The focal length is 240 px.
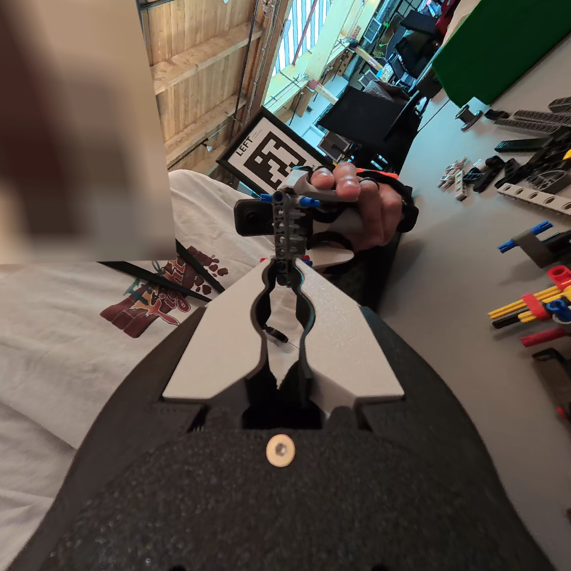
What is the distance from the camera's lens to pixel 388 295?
0.884 feet

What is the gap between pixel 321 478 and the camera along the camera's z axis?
0.045 m

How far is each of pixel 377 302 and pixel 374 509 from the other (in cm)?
25.4

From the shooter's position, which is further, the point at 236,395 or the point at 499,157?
the point at 499,157

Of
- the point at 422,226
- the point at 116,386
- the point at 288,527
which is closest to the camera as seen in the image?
the point at 288,527

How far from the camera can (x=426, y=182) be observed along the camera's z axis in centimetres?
37.0

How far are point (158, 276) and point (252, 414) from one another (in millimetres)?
220

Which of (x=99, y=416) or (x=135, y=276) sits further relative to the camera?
(x=135, y=276)

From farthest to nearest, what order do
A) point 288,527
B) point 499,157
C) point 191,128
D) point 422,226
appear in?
point 191,128, point 422,226, point 499,157, point 288,527

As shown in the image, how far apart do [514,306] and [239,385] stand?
15.5 centimetres

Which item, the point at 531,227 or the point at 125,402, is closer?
the point at 125,402

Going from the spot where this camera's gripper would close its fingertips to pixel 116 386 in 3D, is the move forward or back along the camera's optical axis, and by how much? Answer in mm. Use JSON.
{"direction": "forward", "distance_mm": 111}

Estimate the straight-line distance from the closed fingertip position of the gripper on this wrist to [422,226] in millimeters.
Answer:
232

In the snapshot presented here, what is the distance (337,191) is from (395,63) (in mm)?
5215

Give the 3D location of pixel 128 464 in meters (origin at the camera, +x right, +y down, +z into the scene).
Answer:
(-0.033, 0.038, 0.051)

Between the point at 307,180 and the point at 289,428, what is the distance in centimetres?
21.7

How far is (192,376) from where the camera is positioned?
0.069 m

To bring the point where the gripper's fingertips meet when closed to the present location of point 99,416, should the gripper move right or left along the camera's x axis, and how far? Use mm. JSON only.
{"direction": "left", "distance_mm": 46}

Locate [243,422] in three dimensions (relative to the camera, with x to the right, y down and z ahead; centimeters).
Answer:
(-4.2, 13.9, 24.3)

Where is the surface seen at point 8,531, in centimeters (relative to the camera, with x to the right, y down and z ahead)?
(-22.8, 20.3, 19.8)

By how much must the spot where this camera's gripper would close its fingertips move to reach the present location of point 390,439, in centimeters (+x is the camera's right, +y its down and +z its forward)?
(2.5, 5.0, -9.8)

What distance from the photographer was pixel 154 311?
0.313m

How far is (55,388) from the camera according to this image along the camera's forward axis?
0.805ft

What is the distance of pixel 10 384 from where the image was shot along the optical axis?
0.770 feet

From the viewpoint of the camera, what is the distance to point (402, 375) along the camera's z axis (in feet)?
0.226

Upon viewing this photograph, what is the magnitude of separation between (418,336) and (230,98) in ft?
20.186

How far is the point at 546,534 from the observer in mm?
85
